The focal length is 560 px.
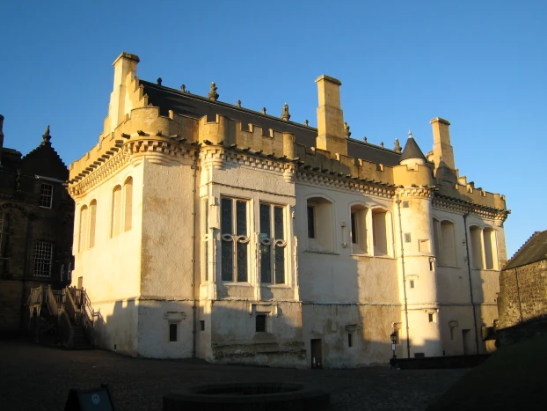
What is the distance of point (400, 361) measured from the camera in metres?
25.0

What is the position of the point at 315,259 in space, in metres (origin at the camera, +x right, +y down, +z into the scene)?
(2.06, 2.64, 27.78)

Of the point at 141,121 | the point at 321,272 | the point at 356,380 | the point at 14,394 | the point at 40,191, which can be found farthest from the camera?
the point at 40,191

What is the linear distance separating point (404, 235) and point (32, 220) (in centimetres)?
2218

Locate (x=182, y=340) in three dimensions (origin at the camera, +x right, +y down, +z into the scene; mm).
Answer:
(-3622, 5359, 22639)

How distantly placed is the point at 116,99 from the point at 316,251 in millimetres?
12262

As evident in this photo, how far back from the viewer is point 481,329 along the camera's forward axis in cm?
3605

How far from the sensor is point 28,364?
1783 centimetres

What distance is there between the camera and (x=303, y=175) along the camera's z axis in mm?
28170

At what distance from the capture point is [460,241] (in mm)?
36456

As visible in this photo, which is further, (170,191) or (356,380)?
(170,191)

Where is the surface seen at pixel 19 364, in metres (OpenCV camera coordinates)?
(-7.87, 4.94, 17.81)

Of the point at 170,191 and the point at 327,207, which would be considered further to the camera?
the point at 327,207

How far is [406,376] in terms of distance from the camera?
1771 centimetres

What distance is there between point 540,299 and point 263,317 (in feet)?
61.3

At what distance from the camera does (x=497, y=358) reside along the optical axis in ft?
31.9

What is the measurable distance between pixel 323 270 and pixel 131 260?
31.5 feet

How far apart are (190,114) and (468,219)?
20.8 m

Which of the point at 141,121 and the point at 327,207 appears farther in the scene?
the point at 327,207

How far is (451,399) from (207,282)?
52.6 feet

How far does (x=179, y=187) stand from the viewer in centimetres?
2406

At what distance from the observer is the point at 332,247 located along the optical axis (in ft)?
94.3

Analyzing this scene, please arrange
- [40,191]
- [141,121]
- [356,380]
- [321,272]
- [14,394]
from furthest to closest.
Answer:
[40,191], [321,272], [141,121], [356,380], [14,394]
